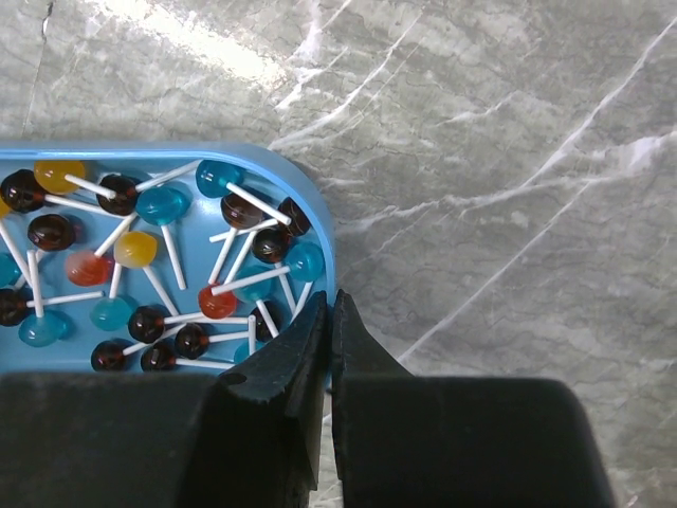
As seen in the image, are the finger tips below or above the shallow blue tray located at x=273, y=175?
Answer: below
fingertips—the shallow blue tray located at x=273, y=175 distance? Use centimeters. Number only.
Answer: 4.9
